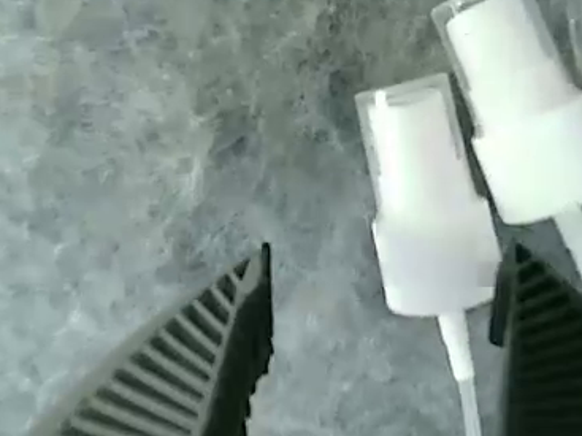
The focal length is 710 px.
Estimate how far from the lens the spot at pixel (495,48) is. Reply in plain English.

The estimated depth of the spot at pixel (495,48) from the camera is 116 mm.

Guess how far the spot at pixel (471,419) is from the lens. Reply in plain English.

The spot at pixel (471,419) appears at a camera distance of 147 mm.

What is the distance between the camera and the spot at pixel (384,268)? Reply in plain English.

The distance from the camera to the spot at pixel (384,268) is 130 mm.

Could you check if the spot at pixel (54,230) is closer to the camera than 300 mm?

yes

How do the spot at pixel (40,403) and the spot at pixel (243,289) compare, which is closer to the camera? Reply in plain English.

Of the two, the spot at pixel (40,403) and the spot at pixel (243,289), the one nearest the camera is the spot at pixel (243,289).

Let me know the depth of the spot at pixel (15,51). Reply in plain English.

The range from the camera to the spot at pixel (15,51) is 140 mm.

